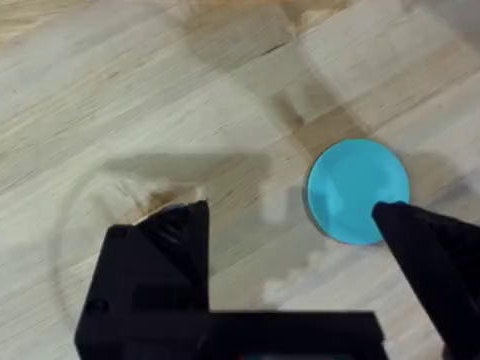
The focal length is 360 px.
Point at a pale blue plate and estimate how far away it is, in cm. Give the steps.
Location: (357, 178)
Edge pixels: (325, 231), (386, 148)
Span in pixels = √((386 − 325)² + (231 − 148)²) = 103 px
Physical span ≈ 11.4 cm
Depth = focal length × physical span ÷ span in pixels = 360 × 11.4 ÷ 103 = 39.8 cm
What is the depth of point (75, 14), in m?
0.387
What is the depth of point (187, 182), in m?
0.389
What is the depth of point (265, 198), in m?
0.396
